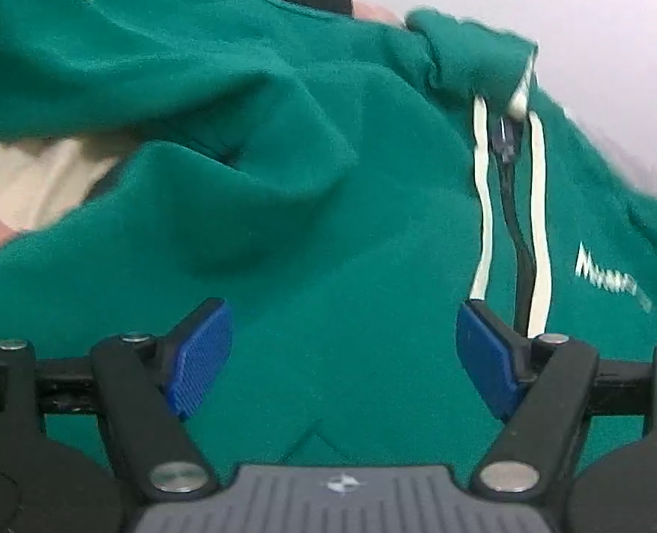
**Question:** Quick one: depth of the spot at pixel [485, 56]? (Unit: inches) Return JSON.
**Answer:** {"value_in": 19.9}

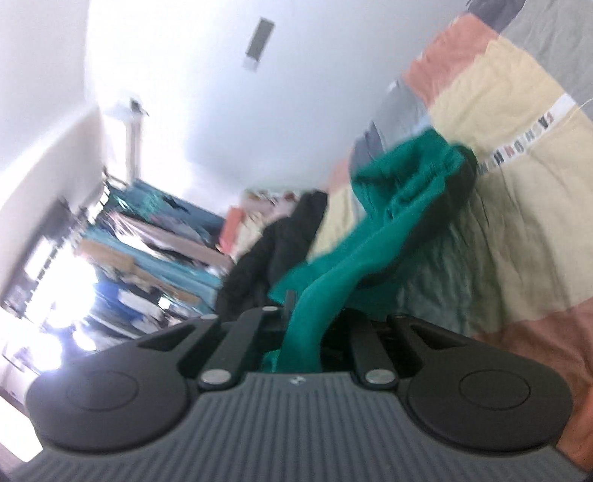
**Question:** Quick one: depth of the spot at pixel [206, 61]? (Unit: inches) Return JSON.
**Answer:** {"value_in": 54.9}

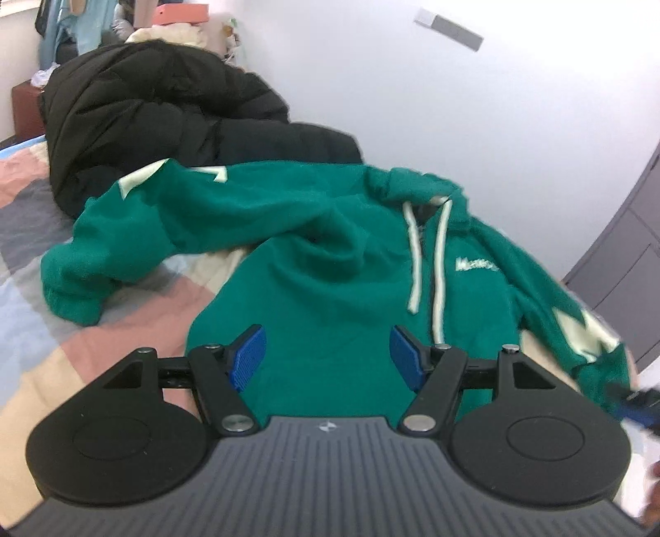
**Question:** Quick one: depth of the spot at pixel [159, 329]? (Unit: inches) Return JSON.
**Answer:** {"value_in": 11.1}

